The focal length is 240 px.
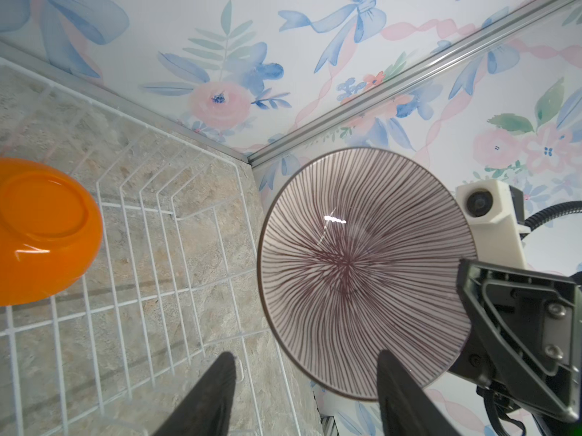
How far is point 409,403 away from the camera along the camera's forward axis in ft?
0.210

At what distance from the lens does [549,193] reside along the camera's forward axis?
0.483 meters

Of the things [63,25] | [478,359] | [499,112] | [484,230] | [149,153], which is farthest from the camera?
[499,112]

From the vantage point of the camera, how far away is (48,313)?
24.4 cm

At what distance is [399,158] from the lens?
130 millimetres

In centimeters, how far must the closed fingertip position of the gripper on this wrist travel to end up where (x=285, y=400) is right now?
51.6

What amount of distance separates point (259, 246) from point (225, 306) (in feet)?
1.211

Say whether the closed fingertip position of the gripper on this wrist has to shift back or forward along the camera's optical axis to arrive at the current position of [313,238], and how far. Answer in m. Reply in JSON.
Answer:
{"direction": "forward", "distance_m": 0.053}

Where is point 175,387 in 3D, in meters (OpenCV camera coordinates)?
(-0.149, 0.206, 0.321)

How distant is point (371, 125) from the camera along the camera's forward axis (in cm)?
64.8

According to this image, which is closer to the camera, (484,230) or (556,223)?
(484,230)

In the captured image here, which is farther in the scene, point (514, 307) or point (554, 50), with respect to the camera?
point (554, 50)

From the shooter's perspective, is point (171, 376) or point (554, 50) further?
point (554, 50)

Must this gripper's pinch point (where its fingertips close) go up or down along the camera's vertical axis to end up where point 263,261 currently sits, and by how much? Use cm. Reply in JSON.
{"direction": "up", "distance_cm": 3.3}

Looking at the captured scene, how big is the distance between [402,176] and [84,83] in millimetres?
456

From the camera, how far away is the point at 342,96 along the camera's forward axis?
618 millimetres

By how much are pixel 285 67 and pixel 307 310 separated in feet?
1.539

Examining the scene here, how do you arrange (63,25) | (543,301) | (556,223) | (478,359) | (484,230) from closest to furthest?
(543,301) < (478,359) < (484,230) < (63,25) < (556,223)

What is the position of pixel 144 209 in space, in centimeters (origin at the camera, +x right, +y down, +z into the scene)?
(-20.6, -1.0, 36.2)

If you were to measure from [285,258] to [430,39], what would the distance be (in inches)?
24.68

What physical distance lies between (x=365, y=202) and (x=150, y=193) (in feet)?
1.170

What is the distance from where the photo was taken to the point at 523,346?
0.112 meters

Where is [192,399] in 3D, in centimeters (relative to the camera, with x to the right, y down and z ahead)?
(-2.8, 4.8, 7.0)

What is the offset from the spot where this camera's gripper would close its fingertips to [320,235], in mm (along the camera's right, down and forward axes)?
(13, -43, 56)

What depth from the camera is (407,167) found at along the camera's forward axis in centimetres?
13.2

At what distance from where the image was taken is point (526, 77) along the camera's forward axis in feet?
1.678
